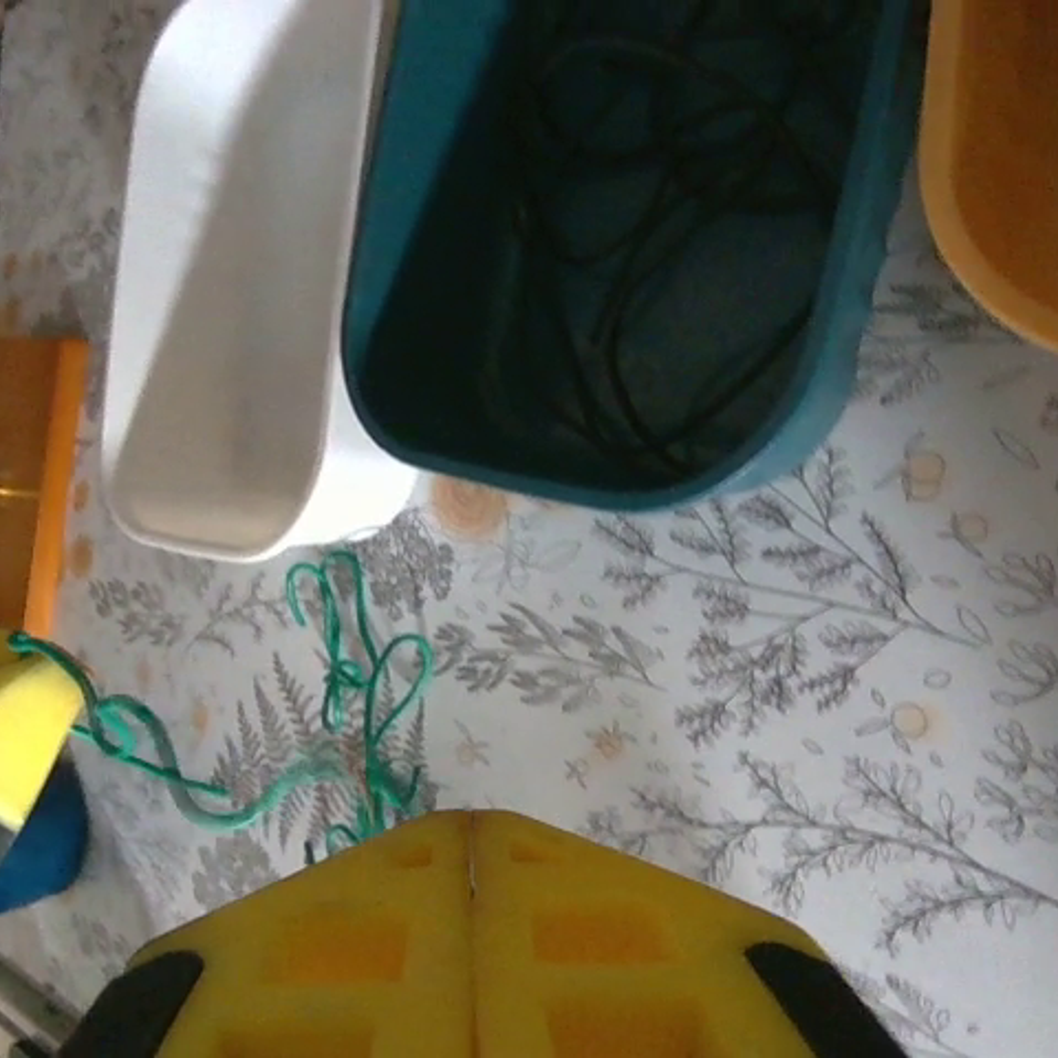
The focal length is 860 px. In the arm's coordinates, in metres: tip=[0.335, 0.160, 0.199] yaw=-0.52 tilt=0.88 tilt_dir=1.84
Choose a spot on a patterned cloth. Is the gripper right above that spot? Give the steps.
Patterned cloth: at (854, 693)
Where the gripper would land: (904, 722)
Error right in the picture ≈ -0.013 m
Error up in the picture ≈ 0.007 m
Picture right, in the arm's axes = (cos(yaw), sin(yaw)) = (cos(-0.52), sin(-0.52)) = (0.868, -0.497)
Picture up, in the arm's axes = (-sin(yaw), cos(yaw)) = (0.497, 0.868)
Move = error right × picture right + error up × picture up = -0.013 × (0.868, -0.497) + 0.007 × (0.497, 0.868) = (-0.008, 0.013) m
Goal = tip + move = (0.335, 0.160) + (-0.008, 0.013) = (0.327, 0.173) m
Distance to move = √((-0.008)² + 0.013²) = 0.015 m
Lined up (within 0.02 m)? 0.015 < 0.02, so yes
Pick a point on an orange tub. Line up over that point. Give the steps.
Orange tub: at (1039, 221)
Where the gripper would land: (904, 722)
Error right in the picture ≈ 0.044 m
Error up in the picture ≈ 0.122 m
Picture right, in the arm's axes = (cos(yaw), sin(yaw)) = (cos(-0.52), sin(-0.52)) = (0.868, -0.497)
Picture up, in the arm's axes = (-sin(yaw), cos(yaw)) = (0.497, 0.868)
Move = error right × picture right + error up × picture up = 0.044 × (0.868, -0.497) + 0.122 × (0.497, 0.868) = (0.099, 0.084) m
Goal = tip + move = (0.335, 0.160) + (0.099, 0.084) = (0.434, 0.244) m
Distance to move = √(0.099² + 0.084²) = 0.130 m
Lined up before the move (within 0.02 m)? 0.130 ≥ 0.02, so no
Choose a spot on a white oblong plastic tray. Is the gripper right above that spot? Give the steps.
White oblong plastic tray: at (241, 457)
Where the gripper would land: (904, 722)
Error right in the picture ≈ -0.293 m
Error up in the picture ≈ 0.117 m
Picture right, in the arm's axes = (cos(yaw), sin(yaw)) = (cos(-0.52), sin(-0.52)) = (0.868, -0.497)
Picture up, in the arm's axes = (-sin(yaw), cos(yaw)) = (0.497, 0.868)
Move = error right × picture right + error up × picture up = -0.293 × (0.868, -0.497) + 0.117 × (0.497, 0.868) = (-0.196, 0.247) m
Goal = tip + move = (0.335, 0.160) + (-0.196, 0.247) = (0.139, 0.407) m
Distance to move = √((-0.196)² + 0.247²) = 0.315 m
Lined up (within 0.02 m)? 0.315 ≥ 0.02, so no
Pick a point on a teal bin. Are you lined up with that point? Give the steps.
Teal bin: at (470, 375)
Where the gripper would land: (904, 722)
Error right in the picture ≈ -0.136 m
Error up in the picture ≈ 0.123 m
Picture right, in the arm's axes = (cos(yaw), sin(yaw)) = (cos(-0.52), sin(-0.52)) = (0.868, -0.497)
Picture up, in the arm's axes = (-sin(yaw), cos(yaw)) = (0.497, 0.868)
Move = error right × picture right + error up × picture up = -0.136 × (0.868, -0.497) + 0.123 × (0.497, 0.868) = (-0.057, 0.174) m
Goal = tip + move = (0.335, 0.160) + (-0.057, 0.174) = (0.278, 0.334) m
Distance to move = √((-0.057)² + 0.174²) = 0.183 m
Lined up (within 0.02 m)? 0.183 ≥ 0.02, so no
